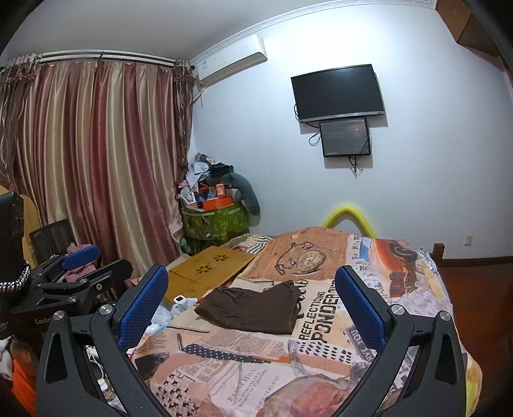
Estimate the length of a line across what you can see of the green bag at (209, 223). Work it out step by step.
True size ≈ 68.3 cm
Edges: (183, 226), (247, 220)
Size in the image = √((247 − 183)² + (226 − 220)²) = 64 px
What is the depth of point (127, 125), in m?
1.514
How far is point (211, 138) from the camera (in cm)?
214.6
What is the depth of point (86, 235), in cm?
127.2
